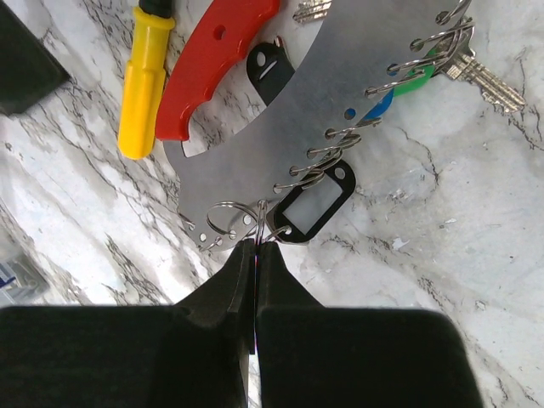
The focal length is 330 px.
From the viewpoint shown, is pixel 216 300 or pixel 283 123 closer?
pixel 216 300

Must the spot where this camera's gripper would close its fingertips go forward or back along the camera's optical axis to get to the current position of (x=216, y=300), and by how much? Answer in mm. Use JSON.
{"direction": "back", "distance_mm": 67}

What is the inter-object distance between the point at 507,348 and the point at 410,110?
0.452 feet

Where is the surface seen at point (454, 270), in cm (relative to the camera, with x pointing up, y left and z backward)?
(-3.2, -9.1, -16.8)

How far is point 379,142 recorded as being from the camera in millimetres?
155

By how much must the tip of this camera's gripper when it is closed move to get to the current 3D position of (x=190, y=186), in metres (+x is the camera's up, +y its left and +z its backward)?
(0.029, 0.032, -0.005)

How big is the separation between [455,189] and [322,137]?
7.3 cm

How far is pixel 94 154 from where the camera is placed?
22.5 centimetres

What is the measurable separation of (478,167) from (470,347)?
0.105 meters

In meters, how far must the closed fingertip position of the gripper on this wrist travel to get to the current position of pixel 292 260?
0.057

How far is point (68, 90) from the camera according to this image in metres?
0.210

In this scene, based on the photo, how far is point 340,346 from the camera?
0.032 metres

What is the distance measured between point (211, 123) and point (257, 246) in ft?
0.265

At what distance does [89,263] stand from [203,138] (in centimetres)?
17.3

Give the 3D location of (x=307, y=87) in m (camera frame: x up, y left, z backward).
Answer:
(0.044, -0.012, -0.121)

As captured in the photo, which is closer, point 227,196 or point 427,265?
point 227,196

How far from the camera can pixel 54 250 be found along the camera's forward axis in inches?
11.56

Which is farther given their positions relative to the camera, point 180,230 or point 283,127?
point 180,230

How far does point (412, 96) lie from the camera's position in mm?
142

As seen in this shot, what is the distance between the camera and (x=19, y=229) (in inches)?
11.83

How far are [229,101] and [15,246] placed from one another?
28.0 centimetres

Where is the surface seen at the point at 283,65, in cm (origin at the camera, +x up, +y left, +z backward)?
(6.3, -0.4, -14.7)

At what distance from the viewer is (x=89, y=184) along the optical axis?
0.240 meters

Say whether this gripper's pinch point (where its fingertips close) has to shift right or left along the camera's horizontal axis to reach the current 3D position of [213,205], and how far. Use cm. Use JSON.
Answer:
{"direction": "left", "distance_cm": 2.1}

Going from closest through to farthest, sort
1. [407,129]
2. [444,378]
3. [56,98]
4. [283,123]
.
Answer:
[444,378]
[283,123]
[407,129]
[56,98]

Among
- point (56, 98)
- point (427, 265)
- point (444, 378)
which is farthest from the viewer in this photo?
point (56, 98)

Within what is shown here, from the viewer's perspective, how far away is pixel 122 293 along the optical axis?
28.3 cm
